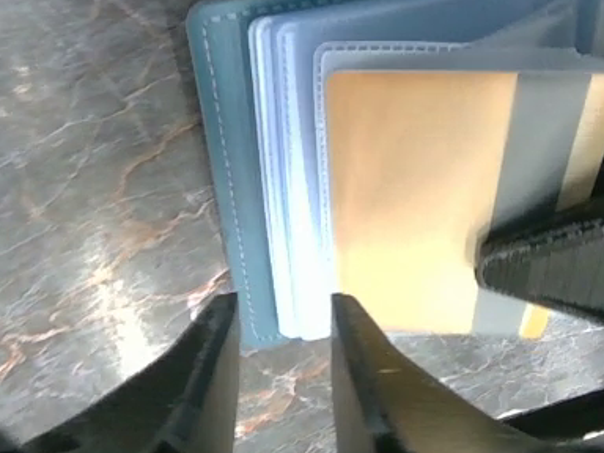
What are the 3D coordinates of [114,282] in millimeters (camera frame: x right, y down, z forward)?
(-48, 14, 173)

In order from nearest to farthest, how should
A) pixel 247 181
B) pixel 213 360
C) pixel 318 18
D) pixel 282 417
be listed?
pixel 213 360, pixel 318 18, pixel 247 181, pixel 282 417

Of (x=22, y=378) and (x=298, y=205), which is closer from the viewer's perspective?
(x=298, y=205)

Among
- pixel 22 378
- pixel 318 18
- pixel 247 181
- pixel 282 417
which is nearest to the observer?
pixel 318 18

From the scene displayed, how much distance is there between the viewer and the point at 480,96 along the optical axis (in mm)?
129

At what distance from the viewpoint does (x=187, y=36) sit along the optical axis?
0.447 ft

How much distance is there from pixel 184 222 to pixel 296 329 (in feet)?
0.154

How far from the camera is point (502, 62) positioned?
0.129m

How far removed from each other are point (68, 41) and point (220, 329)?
0.209ft

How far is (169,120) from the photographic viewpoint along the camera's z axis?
148 millimetres

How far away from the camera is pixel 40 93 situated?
137 mm

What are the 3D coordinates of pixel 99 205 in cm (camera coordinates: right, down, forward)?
(-4.7, -0.5, 15.8)

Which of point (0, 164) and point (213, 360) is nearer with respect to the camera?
point (213, 360)

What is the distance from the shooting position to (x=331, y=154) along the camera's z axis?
5.70 inches

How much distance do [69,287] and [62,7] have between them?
0.072 meters

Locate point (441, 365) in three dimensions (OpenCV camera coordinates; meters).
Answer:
(0.048, 0.048, 0.234)

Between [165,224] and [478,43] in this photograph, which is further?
[165,224]

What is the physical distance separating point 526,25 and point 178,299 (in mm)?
109

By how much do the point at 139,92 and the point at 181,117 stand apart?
1.1cm

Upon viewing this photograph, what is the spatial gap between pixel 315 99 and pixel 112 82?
0.138 ft

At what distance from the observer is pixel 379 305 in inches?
6.80

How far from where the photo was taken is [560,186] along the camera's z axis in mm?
139

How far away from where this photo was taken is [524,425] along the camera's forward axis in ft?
0.924
